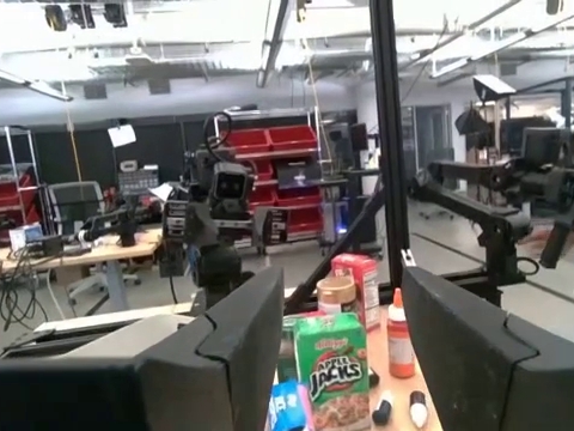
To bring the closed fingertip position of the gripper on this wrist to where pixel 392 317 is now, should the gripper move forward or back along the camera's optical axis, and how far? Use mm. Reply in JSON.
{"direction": "forward", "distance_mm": 398}

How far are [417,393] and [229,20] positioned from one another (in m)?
4.454

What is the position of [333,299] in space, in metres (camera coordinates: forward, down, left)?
(0.569, 0.125, -0.069)

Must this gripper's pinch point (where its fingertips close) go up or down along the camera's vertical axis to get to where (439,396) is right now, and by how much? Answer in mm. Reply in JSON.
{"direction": "down", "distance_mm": 19}

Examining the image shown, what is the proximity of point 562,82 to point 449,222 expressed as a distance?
2221 millimetres

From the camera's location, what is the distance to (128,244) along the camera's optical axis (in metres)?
2.104

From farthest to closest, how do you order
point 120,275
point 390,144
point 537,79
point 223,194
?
point 537,79 > point 120,275 > point 390,144 > point 223,194

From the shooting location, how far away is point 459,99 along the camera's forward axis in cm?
472.7

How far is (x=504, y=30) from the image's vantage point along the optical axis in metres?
4.579

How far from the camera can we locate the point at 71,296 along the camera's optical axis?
3.481 m

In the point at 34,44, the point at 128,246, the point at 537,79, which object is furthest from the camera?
the point at 537,79

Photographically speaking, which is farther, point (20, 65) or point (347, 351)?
point (20, 65)

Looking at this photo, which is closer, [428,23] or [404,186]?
[404,186]

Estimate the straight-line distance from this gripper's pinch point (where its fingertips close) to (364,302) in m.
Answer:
0.555

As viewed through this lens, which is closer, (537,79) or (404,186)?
(404,186)

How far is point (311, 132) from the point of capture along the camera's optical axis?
4.700 metres

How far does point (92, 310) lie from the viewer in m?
3.276

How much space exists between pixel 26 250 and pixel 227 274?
1.724 meters

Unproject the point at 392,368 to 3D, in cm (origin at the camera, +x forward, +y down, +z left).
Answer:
(51.6, 20.8, -14.4)

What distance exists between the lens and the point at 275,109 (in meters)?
4.804

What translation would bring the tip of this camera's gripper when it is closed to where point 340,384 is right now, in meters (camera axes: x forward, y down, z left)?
(0.305, 0.163, -0.041)

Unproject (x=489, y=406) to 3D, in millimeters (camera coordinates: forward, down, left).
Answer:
(62, 32, -34)

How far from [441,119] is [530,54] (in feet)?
4.539

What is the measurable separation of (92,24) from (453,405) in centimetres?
480.8

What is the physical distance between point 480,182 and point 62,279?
375.4 cm

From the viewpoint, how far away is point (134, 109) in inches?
179.75

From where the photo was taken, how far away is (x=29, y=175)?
4132 millimetres
